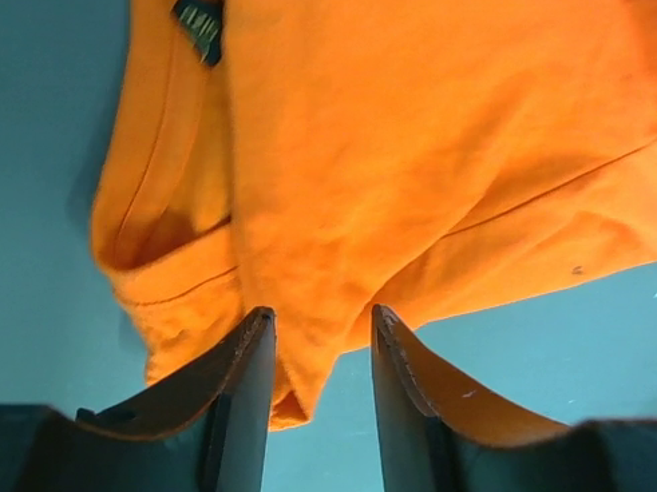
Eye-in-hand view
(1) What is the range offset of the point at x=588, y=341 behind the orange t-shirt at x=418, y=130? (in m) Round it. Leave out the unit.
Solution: 0.16
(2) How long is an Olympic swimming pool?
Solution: 50 metres
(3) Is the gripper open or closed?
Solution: It is open
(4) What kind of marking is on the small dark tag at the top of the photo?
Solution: Pale marks
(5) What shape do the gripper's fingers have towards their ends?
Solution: The fingers taper to narrow tips.
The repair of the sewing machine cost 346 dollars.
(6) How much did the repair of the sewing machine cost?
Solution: The repair cost 346 dollars.
